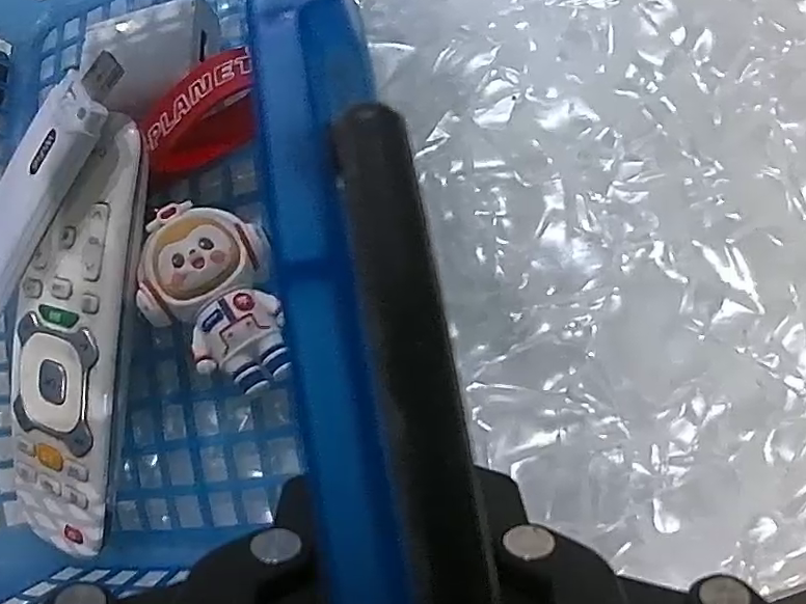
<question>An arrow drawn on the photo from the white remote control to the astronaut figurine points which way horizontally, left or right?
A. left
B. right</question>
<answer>B.</answer>
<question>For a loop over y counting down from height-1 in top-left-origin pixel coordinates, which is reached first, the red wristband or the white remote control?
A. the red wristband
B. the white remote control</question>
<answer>B.</answer>
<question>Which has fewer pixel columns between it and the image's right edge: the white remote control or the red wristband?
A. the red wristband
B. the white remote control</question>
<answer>A.</answer>
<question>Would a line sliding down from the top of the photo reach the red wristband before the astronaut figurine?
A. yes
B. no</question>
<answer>A.</answer>
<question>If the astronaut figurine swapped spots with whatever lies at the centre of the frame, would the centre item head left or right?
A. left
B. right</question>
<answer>A.</answer>
